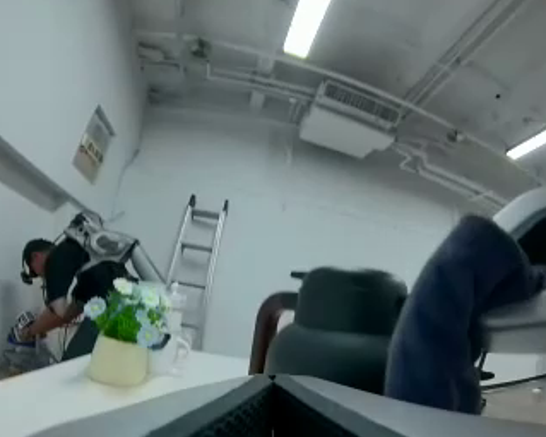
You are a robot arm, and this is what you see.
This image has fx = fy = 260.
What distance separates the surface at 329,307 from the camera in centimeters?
18
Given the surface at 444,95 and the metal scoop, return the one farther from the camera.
no metal scoop visible
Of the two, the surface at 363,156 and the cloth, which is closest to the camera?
cloth
